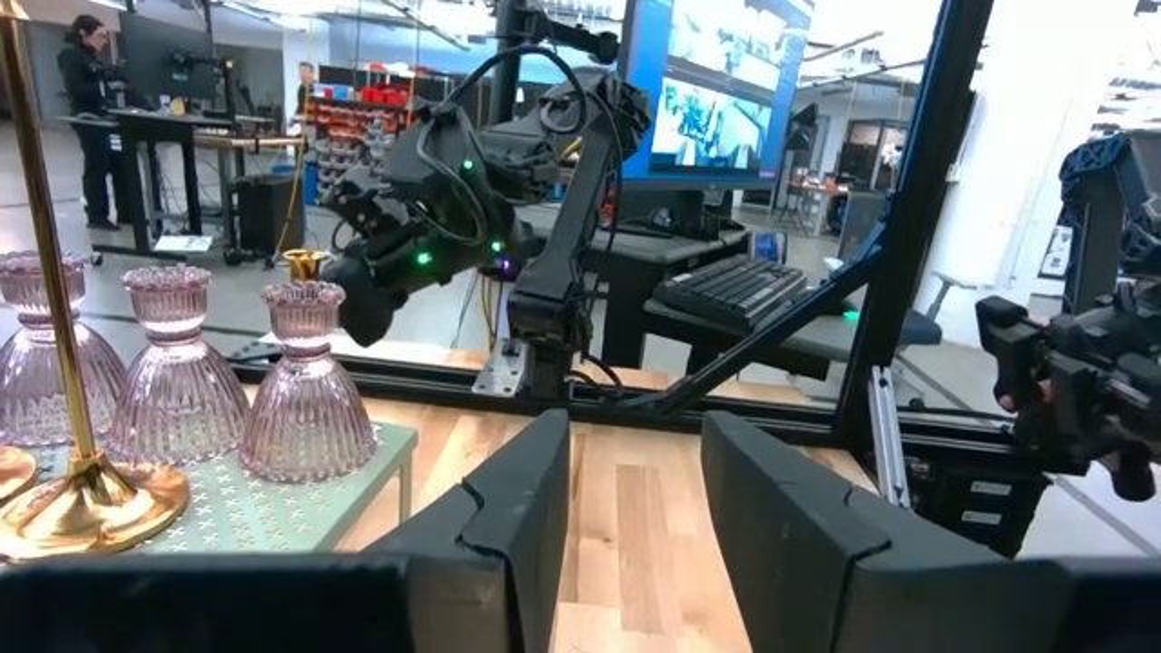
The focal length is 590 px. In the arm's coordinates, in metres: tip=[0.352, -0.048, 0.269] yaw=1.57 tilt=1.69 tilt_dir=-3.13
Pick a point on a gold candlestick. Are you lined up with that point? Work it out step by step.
Gold candlestick: pixel (102, 508)
Going straight down, the gripper lands: below the image
Error right in the image ≈ -0.199 m
Error up in the image ≈ 0.118 m
Image right, in the arm's axes = (cos(yaw), sin(yaw)) = (cos(1.57), sin(1.57)) = (0.001, 1.000)
Image up, in the arm's axes = (-sin(yaw), cos(yaw)) = (-1.000, 0.001)
Move = error right · image right + error up · image up = -0.199 · (0.001, 1.000) + 0.118 · (-1.000, 0.001) = (-0.118, -0.199) m
Target = tip + move = (0.352, -0.048) + (-0.118, -0.199) = (0.234, -0.247) m
Length of the move = √((-0.118)² + (-0.199)²) = 0.231 m
Lined up (within 0.02 m)? 0.231 ≥ 0.02, so no
